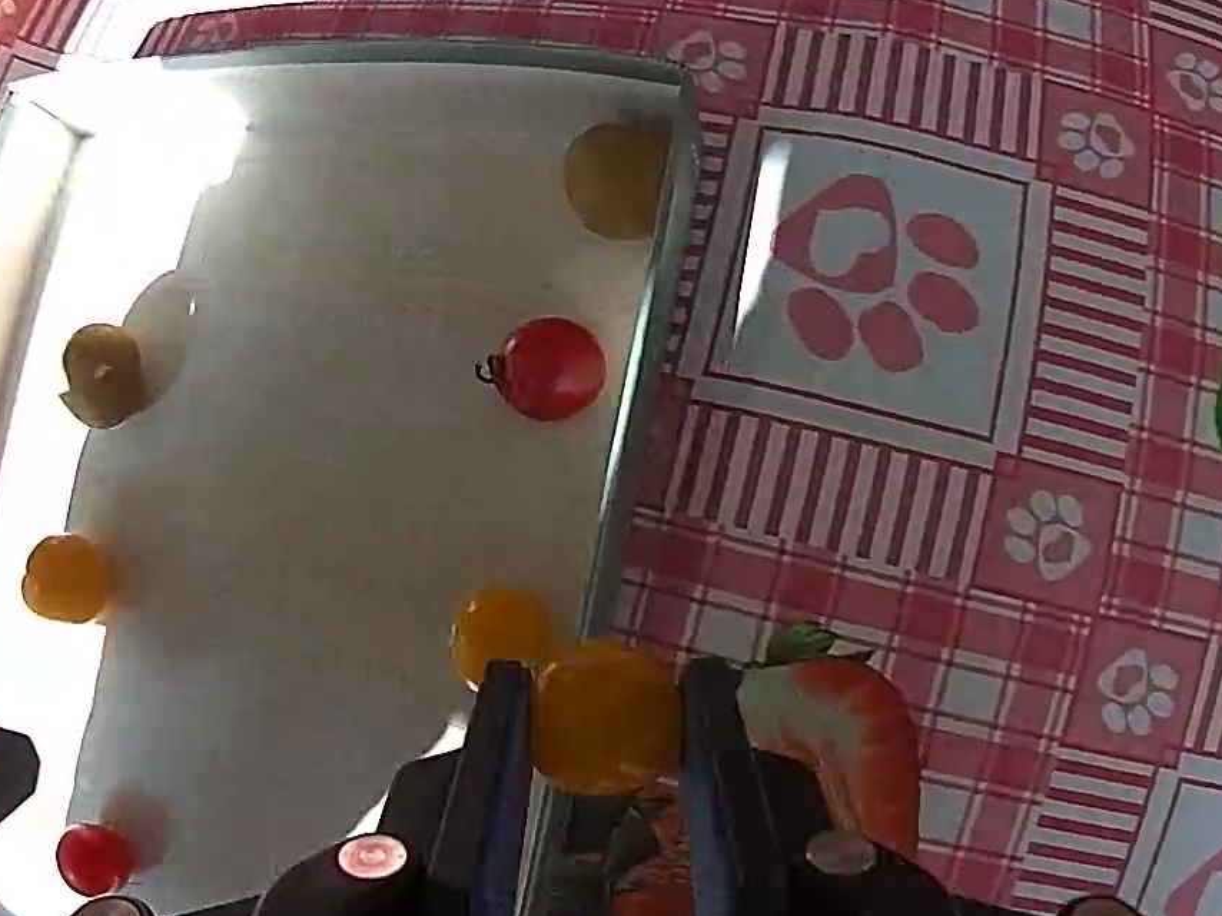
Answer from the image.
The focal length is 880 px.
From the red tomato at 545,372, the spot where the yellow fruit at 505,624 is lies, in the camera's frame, 8 mm left, 51 mm down and 4 mm back.
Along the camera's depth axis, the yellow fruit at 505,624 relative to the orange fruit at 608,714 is farther.
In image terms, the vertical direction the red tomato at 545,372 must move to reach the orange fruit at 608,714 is down.
